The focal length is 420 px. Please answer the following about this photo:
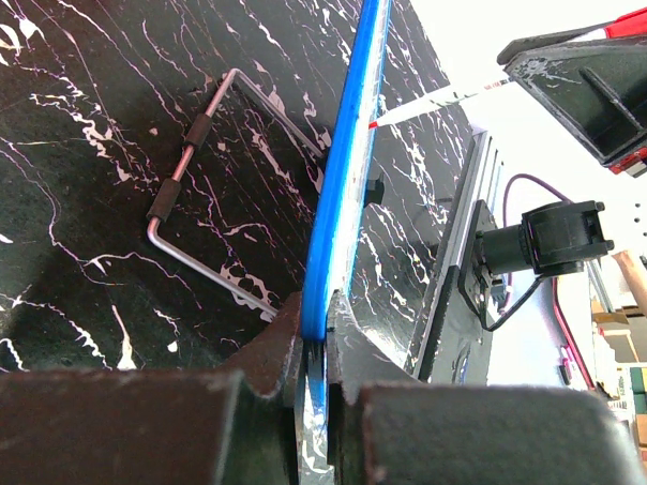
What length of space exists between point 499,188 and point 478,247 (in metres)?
0.250

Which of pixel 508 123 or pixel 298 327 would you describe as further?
pixel 508 123

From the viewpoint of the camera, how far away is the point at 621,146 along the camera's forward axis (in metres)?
0.231

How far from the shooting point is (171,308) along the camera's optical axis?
0.750ft

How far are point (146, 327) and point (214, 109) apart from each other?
0.499ft

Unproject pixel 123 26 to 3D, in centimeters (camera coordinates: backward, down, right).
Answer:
(-24.8, -12.9, -11.9)

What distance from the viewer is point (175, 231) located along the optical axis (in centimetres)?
24.1

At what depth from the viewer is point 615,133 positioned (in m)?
0.235

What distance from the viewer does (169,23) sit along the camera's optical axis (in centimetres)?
27.5

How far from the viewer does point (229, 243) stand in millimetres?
269

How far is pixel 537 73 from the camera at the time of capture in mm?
219

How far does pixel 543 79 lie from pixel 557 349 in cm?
75.7

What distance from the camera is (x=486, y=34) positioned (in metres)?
0.679

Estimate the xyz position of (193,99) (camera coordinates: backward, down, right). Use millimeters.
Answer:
(-275, -95, -86)

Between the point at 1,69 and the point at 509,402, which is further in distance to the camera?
the point at 1,69

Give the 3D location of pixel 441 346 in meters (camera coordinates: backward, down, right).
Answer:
(-0.447, 0.112, 0.127)

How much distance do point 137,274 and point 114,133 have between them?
0.079m

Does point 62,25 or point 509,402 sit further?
point 62,25

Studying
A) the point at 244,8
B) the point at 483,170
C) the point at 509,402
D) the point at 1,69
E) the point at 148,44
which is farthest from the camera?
the point at 483,170

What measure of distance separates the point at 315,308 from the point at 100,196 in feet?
0.523

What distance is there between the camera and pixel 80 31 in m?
0.226

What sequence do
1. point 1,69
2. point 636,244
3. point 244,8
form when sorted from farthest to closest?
1. point 636,244
2. point 244,8
3. point 1,69

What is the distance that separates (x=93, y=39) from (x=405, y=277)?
329mm
